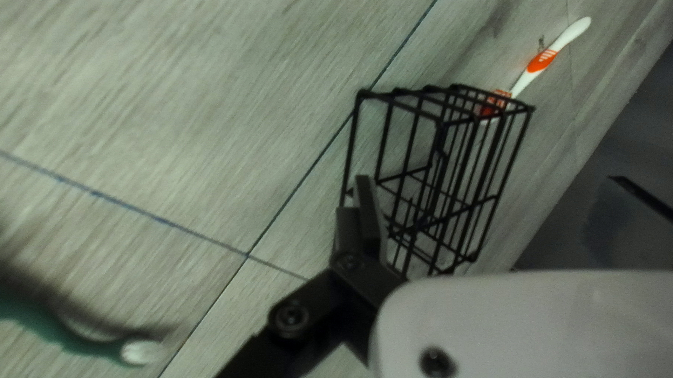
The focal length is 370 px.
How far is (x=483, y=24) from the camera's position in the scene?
0.866 feet

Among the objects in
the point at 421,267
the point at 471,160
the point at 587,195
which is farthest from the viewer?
the point at 587,195

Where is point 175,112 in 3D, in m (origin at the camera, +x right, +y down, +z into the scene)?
(-0.064, -0.031, 0.156)

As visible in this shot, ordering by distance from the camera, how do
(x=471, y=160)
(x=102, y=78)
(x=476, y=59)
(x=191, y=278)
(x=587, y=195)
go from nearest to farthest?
(x=102, y=78)
(x=191, y=278)
(x=476, y=59)
(x=471, y=160)
(x=587, y=195)

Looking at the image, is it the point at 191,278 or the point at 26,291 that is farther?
the point at 191,278

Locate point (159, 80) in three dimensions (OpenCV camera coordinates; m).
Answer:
(-0.067, -0.041, 0.147)

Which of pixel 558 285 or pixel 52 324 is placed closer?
pixel 558 285

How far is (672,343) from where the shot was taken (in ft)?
0.227

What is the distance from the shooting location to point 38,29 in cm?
11.9

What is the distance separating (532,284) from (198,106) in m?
0.139

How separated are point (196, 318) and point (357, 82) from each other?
0.523ft

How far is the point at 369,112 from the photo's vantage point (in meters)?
0.229

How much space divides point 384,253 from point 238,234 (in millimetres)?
111

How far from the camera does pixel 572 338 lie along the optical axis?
70 millimetres

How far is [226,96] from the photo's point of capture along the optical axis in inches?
6.59

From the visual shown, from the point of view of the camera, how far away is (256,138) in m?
0.186

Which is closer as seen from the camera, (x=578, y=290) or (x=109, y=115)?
(x=578, y=290)

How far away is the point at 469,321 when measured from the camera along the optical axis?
7.4cm

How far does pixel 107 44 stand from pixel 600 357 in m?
0.162

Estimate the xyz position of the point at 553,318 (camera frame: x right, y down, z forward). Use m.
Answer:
(0.043, 0.026, 0.074)

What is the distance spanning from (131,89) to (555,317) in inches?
5.94

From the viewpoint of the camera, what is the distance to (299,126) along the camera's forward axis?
200 millimetres

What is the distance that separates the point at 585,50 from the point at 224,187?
405 mm
